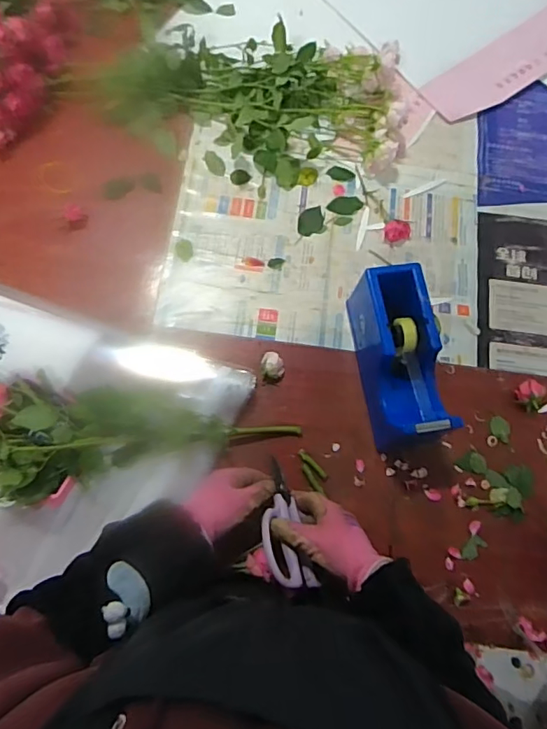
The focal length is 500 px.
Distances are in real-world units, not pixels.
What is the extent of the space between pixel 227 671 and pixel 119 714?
64 millimetres

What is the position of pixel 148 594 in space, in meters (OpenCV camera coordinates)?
(-0.107, 0.197, 0.433)

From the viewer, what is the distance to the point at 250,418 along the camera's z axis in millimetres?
620

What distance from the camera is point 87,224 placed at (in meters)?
0.697

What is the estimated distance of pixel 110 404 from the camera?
0.615 meters

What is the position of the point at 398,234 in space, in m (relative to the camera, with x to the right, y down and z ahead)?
(0.171, -0.178, 0.693)

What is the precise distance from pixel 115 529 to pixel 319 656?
0.792 ft

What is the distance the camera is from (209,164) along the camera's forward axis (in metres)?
0.724

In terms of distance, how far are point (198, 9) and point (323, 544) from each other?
81.3cm

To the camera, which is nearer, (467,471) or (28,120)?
(467,471)

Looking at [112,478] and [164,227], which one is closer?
[112,478]

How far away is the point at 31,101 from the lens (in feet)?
2.326

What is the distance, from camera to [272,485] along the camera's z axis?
570mm

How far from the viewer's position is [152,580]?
1.516 ft

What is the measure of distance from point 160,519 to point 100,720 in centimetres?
25.9

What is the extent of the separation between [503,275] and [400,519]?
1.199 ft

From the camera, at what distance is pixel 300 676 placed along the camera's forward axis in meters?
0.296

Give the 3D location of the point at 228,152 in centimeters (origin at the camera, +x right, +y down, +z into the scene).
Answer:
(-6.5, -30.7, 73.0)

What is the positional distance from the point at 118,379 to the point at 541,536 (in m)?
0.534

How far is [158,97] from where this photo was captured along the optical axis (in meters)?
0.723

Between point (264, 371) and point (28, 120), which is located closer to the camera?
point (264, 371)
